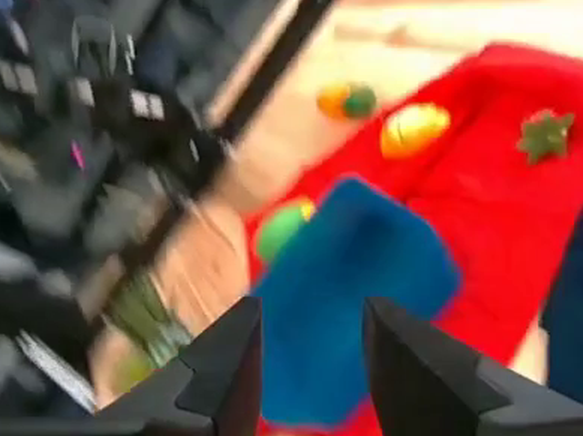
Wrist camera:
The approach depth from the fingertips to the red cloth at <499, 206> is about 26.0 cm.
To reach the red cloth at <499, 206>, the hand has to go right.
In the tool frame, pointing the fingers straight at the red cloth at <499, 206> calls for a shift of 16.3 cm right and 5.6 cm down.
